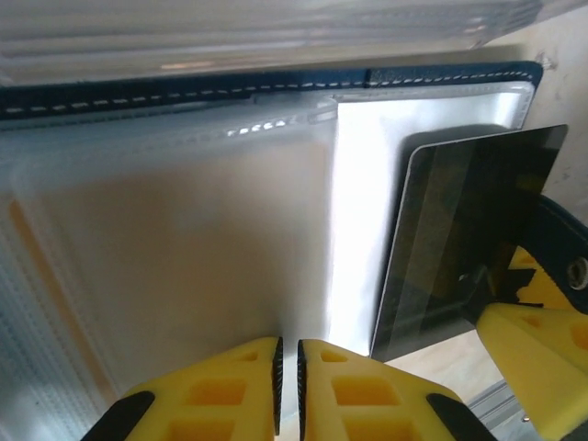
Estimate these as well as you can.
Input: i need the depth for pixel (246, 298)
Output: 93mm
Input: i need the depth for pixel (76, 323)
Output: 77mm
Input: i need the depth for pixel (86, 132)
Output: 61mm
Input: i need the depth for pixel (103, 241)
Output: 71mm
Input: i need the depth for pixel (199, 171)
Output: 72mm
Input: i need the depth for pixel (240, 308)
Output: 94mm
